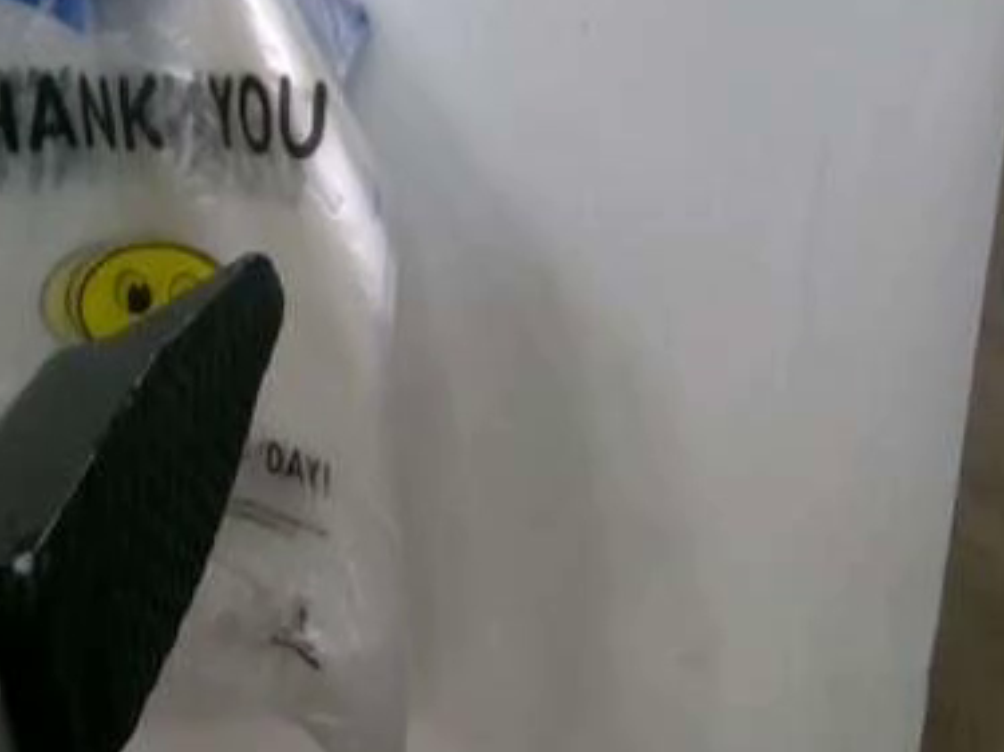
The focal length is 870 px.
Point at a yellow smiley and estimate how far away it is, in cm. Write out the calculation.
Position in the image: (103, 290)
Endpoints: (47, 317), (188, 246)
Span in pixels = sqrt((188 - 47)^2 + (317 - 246)^2) = 158 px
Physical span ≈ 8.7 cm
Distance from the camera = focal length * physical span / span in pixels = 870 * 8.7 / 158 = 47.9 cm
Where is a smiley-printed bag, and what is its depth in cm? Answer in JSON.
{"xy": [70, 103], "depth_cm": 46.0}
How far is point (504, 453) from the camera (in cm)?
55.7
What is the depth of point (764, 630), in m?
0.609
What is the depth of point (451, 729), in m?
0.613
